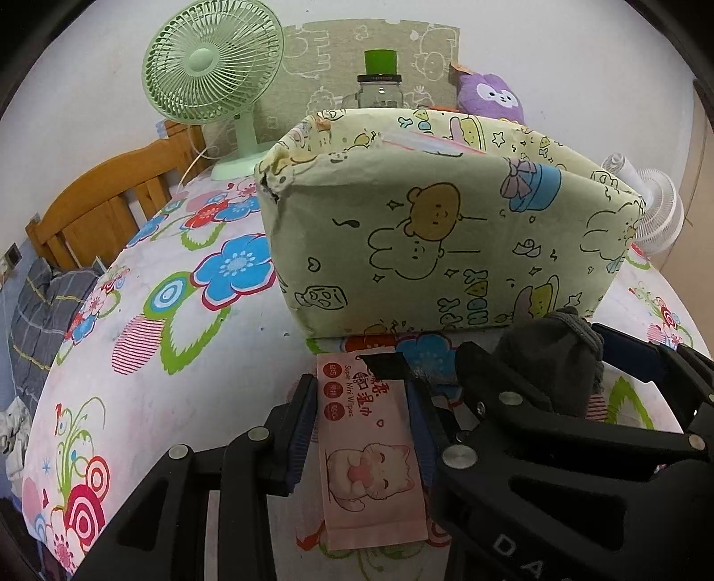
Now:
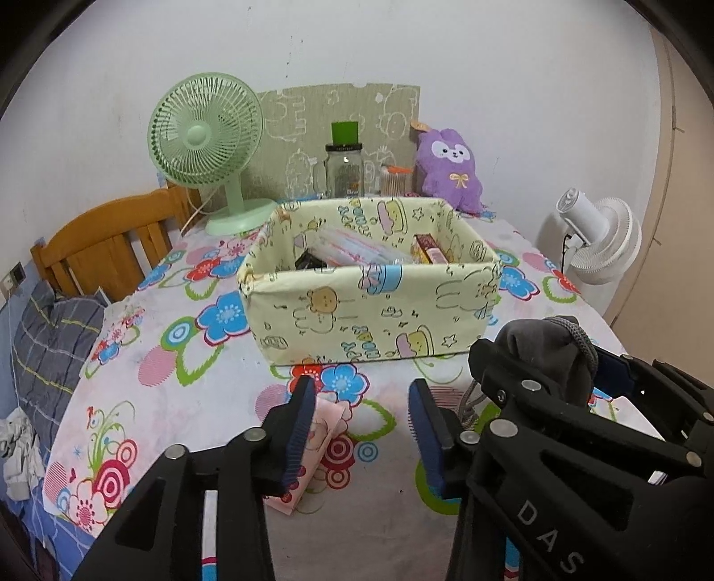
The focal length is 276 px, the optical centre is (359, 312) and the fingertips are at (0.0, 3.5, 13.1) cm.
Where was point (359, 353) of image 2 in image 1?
[460, 316]
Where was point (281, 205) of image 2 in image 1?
[318, 113]
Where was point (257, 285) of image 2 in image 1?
[302, 173]
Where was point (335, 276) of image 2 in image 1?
[465, 165]
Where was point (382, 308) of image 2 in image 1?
[519, 239]
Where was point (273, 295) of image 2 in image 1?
[335, 196]
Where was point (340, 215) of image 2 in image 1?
[401, 128]
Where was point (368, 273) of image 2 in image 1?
[518, 170]
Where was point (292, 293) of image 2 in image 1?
[376, 191]
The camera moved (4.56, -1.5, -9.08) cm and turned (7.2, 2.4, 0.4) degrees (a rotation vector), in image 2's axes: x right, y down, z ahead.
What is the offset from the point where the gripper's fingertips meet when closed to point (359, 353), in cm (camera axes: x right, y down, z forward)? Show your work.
Match in image 1: (460, 316)
Lens distortion: small
With the camera's turn undone = (460, 316) rotated by (-7.2, -2.4, -0.4) degrees = (448, 350)
Shift in x = 448 − 359 = 89 px
Pixels from centre = 448 − 359 = 89 px
Depth = (focal length × move right − pixels from centre × move ahead) / shift = (276 × 4.56 − 89 × (-9.08)) / 89 = (1258.56 − (-808.12)) / 89 = 2066.68 / 89 = 23.2 cm
Right of the camera = (x − centre x) × depth / focal length = (359 − 359) × 23.2 / 276 = 0.0 cm
Down from the camera = (y − centre y) × depth / focal length = (353 − 312) × 23.2 / 276 = 3.4 cm
From the fingertips = (right, down, depth) − fingertips = (0.0, 3.4, 23.2) − (0.0, 3.5, 13.1) = (0.0, -0.1, 10.1) cm
Between the fingers? no
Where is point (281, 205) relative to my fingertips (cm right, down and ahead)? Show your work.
Match in image 1: (318, 113)
Lens distortion: too large to triangulate
Depth by eye ≈ 28.0 cm
Right of the camera ≈ -8.7 cm
Down from the camera ≈ -11.8 cm
From the fingertips = (right, down, depth) − fingertips = (-8.7, -11.8, 28.0) − (0.0, 3.5, 13.1) = (-8.7, -15.3, 14.9) cm
Between the fingers? no
